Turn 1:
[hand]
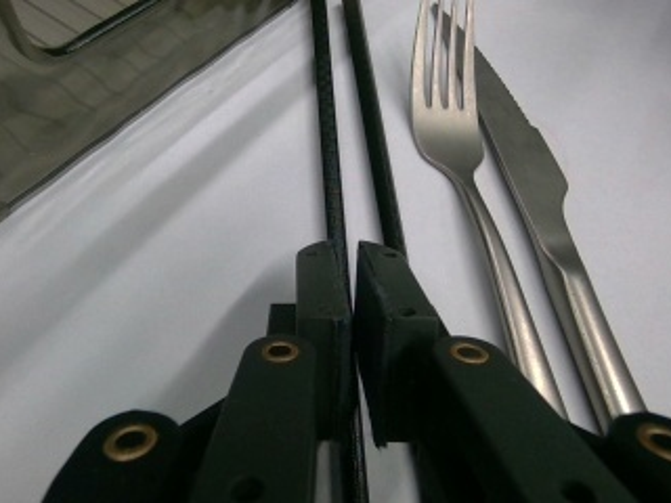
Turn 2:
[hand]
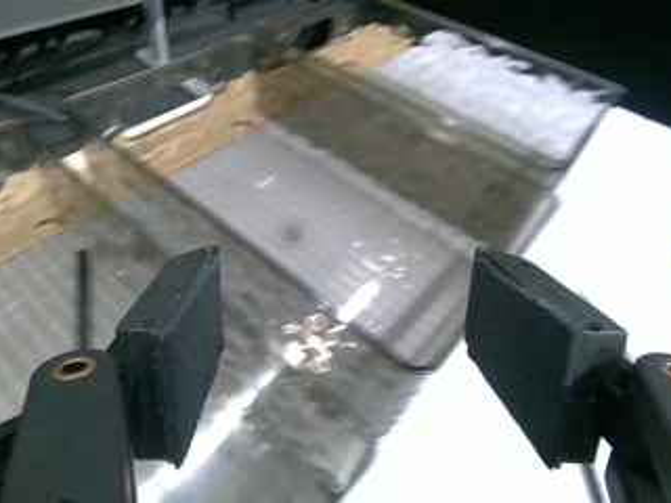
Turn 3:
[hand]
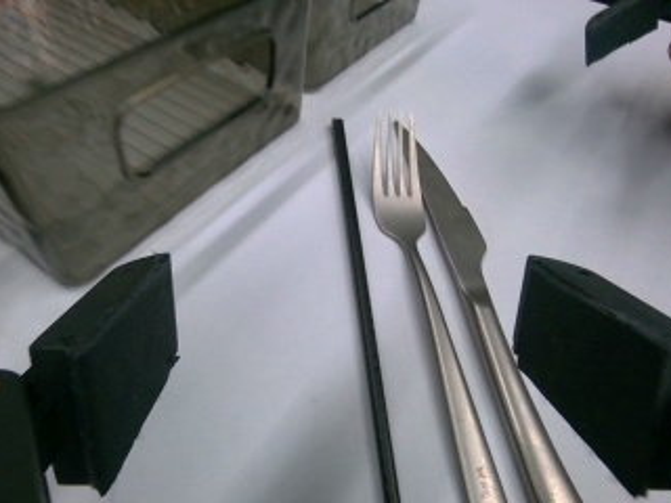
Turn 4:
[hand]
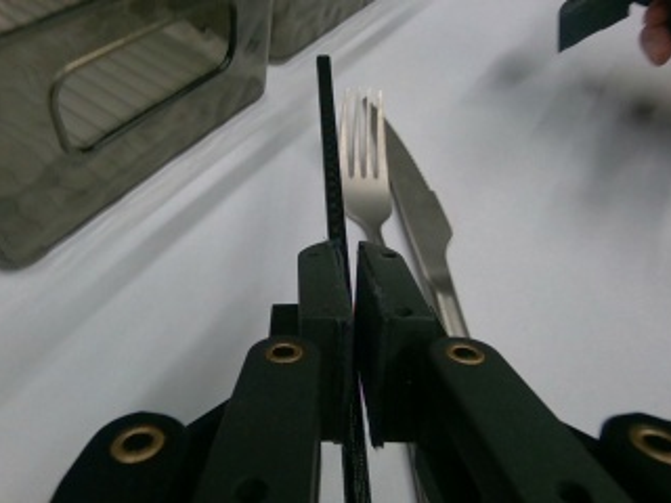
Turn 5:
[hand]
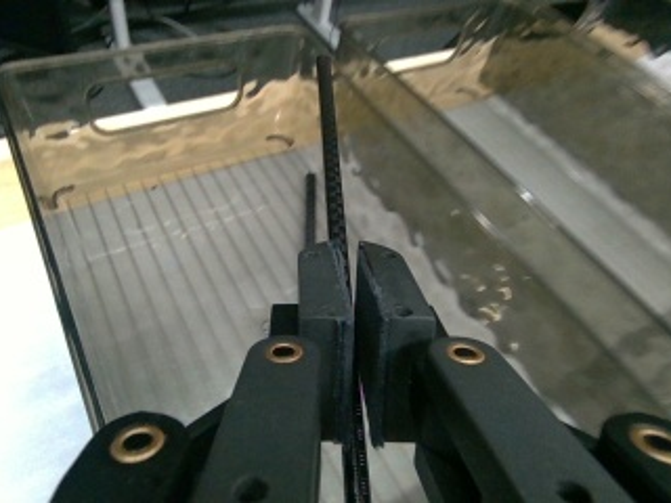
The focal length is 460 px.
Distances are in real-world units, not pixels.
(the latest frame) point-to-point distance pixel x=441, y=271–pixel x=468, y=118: 19cm
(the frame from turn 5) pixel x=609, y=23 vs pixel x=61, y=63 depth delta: 24cm
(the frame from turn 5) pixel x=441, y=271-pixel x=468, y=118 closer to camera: pixel x=441, y=271
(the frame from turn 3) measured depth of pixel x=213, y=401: 15cm
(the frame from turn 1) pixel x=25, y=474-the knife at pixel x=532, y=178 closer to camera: pixel x=25, y=474
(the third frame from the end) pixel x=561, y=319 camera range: 8cm
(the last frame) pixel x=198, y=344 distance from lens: 21cm
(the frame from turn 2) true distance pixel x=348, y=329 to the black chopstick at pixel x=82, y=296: 17cm
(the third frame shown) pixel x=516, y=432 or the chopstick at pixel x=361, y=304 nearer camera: pixel x=516, y=432
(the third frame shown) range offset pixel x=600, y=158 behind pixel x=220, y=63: 9cm
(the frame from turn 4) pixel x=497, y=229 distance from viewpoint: 21cm
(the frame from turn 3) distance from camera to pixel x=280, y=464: 14cm
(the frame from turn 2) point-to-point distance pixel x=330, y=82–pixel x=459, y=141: 10cm
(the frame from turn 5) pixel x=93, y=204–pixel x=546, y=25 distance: 32cm
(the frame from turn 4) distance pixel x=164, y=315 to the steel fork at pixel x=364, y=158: 12cm
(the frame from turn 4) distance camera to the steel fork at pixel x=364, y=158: 22cm
